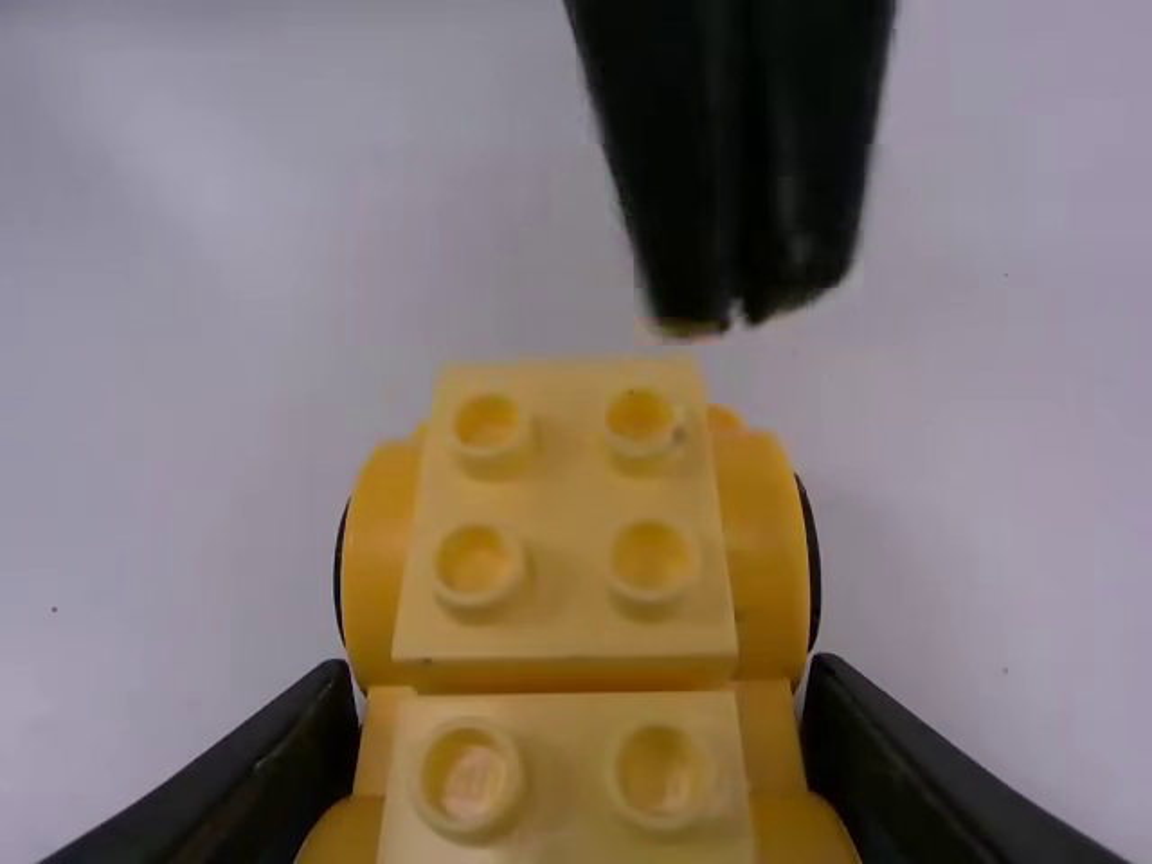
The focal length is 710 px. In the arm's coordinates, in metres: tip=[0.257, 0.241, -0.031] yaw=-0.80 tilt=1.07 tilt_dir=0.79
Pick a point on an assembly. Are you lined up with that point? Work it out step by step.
Assembly: at (557, 621)
Going straight down, the gripper lands at: (583, 699)
Error right in the image ~ -0.001 m
Error up in the image ~ -0.001 m
Image right, in the arm's axes = (cos(yaw), sin(yaw)) = (cos(-0.80), sin(-0.80)) = (0.697, -0.717)
Image up, in the arm's axes = (-sin(yaw), cos(yaw)) = (0.717, 0.697)
Move = error right * image right + error up * image up = -0.001 * (0.697, -0.717) + (-0.001) * (0.717, 0.697) = (-0.001, 0.000) m
Target = tip + move = (0.257, 0.241) + (-0.001, 0.000) = (0.256, 0.241) m
Distance to move = sqrt((-0.001)**2 + 0.000**2) = 0.001 m
Lined up (within 0.02 m)? 0.001 < 0.02, so yes
